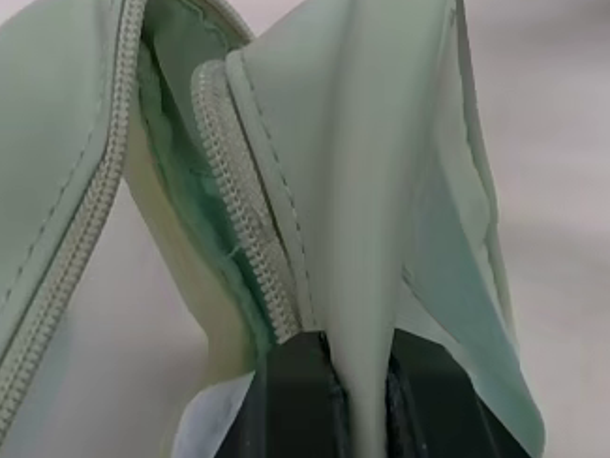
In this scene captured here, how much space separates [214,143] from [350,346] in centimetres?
3.9

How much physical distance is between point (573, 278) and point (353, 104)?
177 mm

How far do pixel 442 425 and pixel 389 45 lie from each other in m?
0.058

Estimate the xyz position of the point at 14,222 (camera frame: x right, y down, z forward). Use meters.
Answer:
(-0.037, -0.001, 0.095)

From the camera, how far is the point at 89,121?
103mm

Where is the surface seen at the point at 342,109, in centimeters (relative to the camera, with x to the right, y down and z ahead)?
(0.5, -1.6, 10.2)

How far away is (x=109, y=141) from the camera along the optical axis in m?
0.103

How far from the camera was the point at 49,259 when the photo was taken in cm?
9.1

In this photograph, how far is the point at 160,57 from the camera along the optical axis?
12.8 cm

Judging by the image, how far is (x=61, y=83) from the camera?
0.347 feet

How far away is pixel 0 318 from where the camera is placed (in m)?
0.086

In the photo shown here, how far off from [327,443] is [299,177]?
0.045 m

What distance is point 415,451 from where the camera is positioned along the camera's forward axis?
0.064 m

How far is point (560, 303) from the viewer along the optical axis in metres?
0.248

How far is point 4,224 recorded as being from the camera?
0.310 ft

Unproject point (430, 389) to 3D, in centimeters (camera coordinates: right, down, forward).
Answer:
(1.2, 1.5, 7.0)

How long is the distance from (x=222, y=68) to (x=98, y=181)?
2.5 cm

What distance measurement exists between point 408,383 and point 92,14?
0.077 meters
